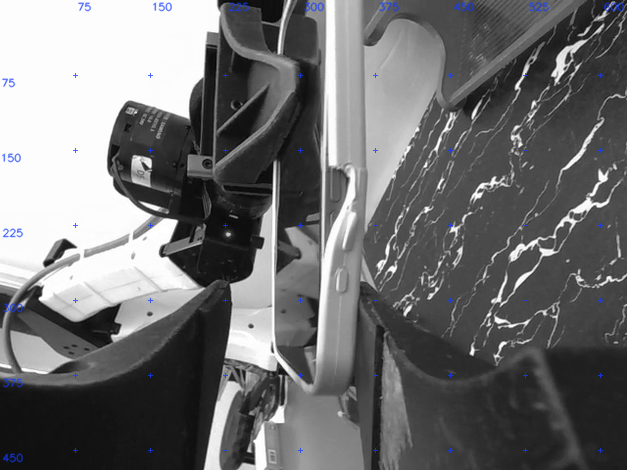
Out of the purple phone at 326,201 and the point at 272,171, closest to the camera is the purple phone at 326,201.
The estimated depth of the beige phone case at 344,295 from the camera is 121 mm.
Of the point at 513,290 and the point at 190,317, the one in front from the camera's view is the point at 190,317.
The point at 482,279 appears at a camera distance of 423 mm.
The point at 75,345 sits 471 mm from the camera.
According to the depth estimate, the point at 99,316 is 470 mm from the camera.
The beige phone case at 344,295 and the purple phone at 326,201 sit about 28 mm from each other.
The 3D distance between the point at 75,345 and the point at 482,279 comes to 446 mm.
